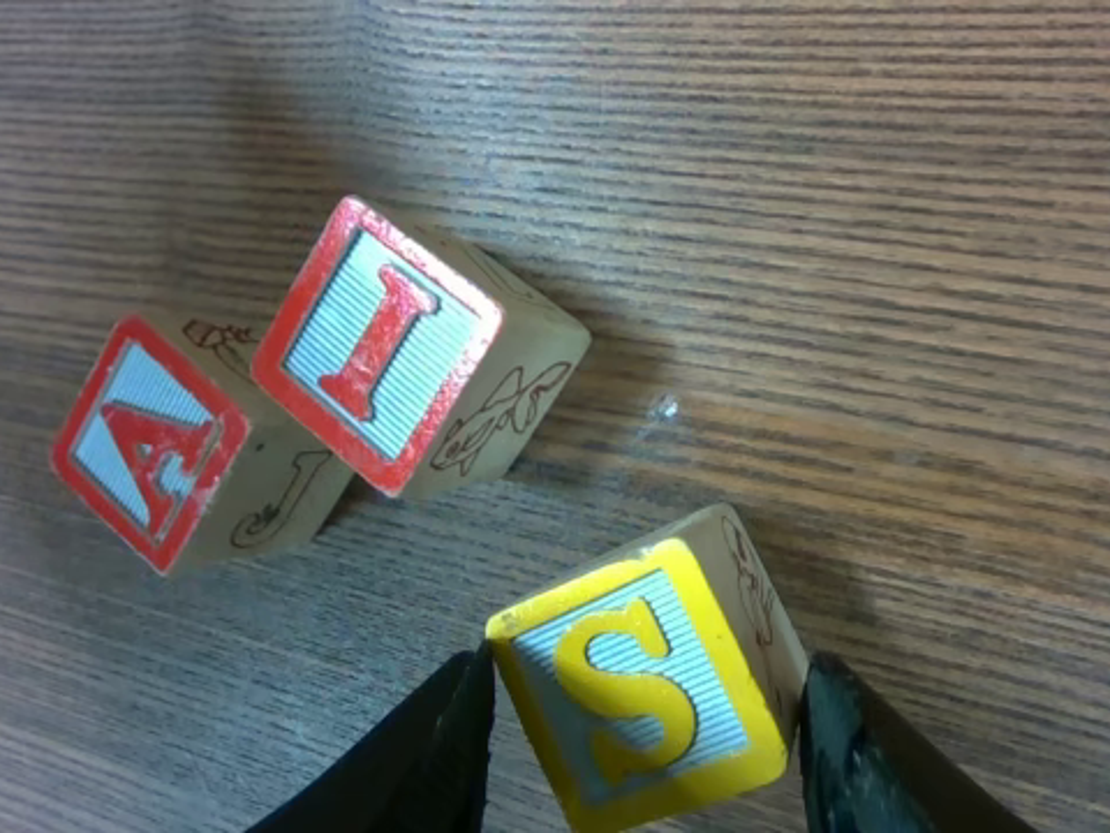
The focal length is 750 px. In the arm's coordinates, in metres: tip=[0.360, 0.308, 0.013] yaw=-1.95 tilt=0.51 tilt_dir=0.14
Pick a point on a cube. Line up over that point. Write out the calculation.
Cube: pixel (146, 445)
Spot straight below the gripper: (645, 690)
Gap right in the image ≈ -0.074 m
Gap up in the image ≈ 0.030 m
Image right, in the arm's axes = (cos(yaw), sin(yaw)) = (cos(-1.95), sin(-1.95)) = (-0.370, -0.929)
Image up, in the arm's axes = (-sin(yaw), cos(yaw)) = (0.929, -0.370)
Move = gap right × image right + gap up × image up = -0.074 × (-0.370, -0.929) + 0.030 × (0.929, -0.370) = (0.055, 0.058) m
Target = tip + move = (0.360, 0.308) + (0.055, 0.058) = (0.415, 0.366) m
Length of the move = √(0.055² + 0.058²) = 0.080 m
Lined up already (within 0.02 m)? 0.080 ≥ 0.02, so no
